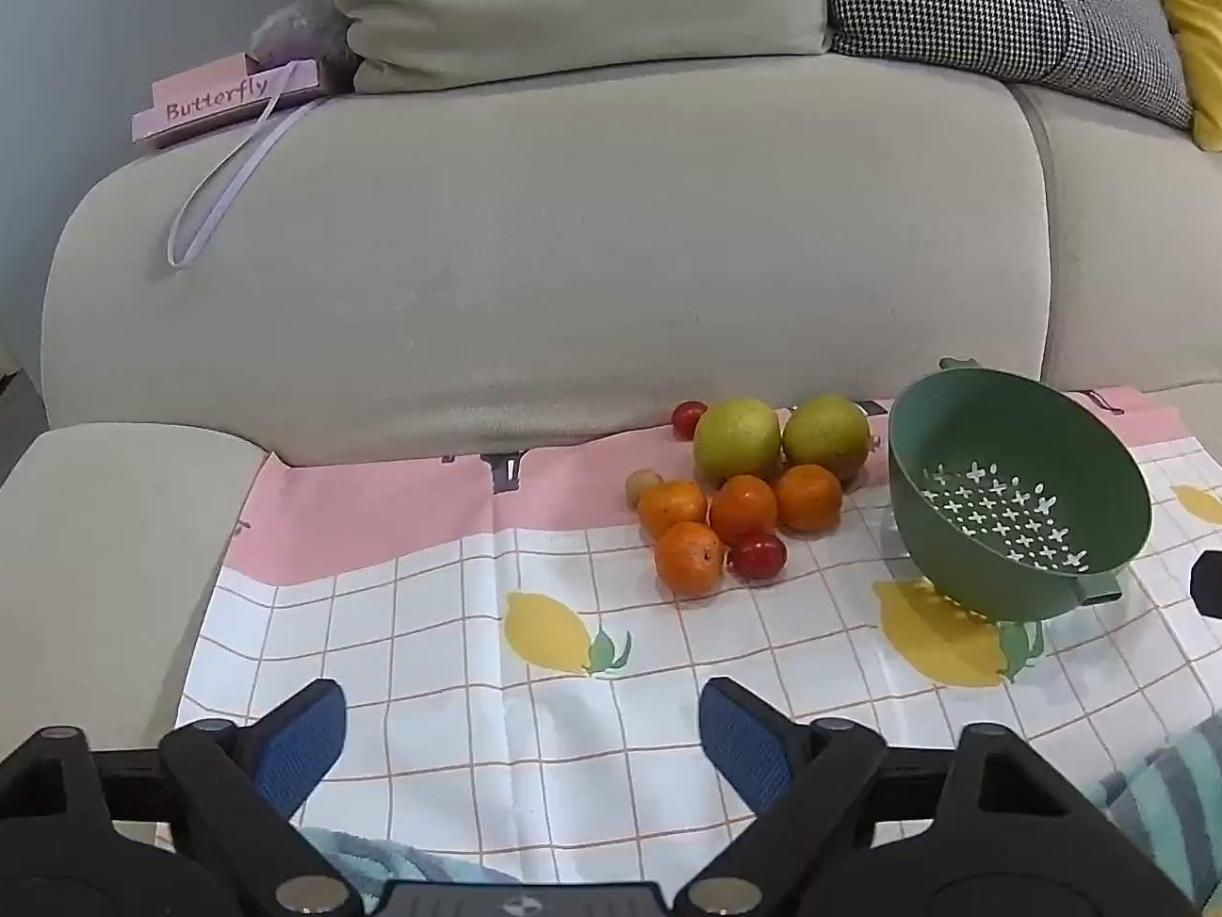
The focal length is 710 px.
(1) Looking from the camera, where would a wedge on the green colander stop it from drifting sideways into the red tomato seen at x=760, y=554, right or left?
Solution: Left.
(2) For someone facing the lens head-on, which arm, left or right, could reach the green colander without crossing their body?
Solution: Left.
